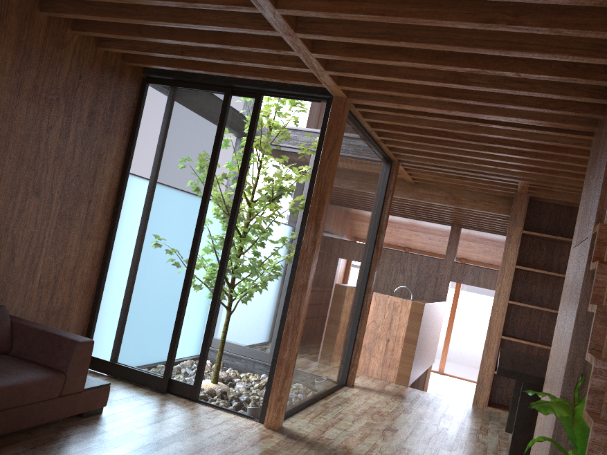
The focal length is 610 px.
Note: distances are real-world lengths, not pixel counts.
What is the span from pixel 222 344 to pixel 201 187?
1.64m

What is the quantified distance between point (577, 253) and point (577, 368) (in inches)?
29.8

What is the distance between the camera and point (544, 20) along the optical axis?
2502 millimetres

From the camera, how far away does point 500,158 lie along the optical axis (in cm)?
513

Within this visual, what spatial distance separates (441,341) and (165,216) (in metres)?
7.84

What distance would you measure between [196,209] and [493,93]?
219 cm

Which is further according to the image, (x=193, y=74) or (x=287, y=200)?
(x=287, y=200)

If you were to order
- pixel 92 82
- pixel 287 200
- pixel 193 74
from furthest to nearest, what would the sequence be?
pixel 287 200, pixel 193 74, pixel 92 82

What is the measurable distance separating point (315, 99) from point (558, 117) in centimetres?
159

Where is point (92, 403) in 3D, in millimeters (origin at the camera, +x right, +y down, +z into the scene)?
(-1231, 1027, 3558)

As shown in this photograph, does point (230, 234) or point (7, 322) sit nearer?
point (7, 322)

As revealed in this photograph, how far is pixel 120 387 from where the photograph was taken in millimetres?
4325

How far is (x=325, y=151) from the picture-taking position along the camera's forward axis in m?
4.19

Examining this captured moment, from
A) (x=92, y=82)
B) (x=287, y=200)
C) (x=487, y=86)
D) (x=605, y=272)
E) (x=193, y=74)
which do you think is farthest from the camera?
(x=287, y=200)

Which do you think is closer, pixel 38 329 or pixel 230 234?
pixel 38 329

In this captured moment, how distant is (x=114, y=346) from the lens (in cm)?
458

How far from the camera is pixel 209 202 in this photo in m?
4.52

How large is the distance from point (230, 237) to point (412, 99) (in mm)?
1579

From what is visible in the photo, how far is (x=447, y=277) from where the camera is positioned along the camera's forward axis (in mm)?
9137

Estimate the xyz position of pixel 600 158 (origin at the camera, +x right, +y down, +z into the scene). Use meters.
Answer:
(1.51, -0.35, 3.13)

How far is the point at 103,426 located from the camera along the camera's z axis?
3.47 metres

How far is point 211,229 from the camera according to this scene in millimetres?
4489

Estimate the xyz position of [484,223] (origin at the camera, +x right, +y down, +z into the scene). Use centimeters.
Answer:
(247, -6, 836)
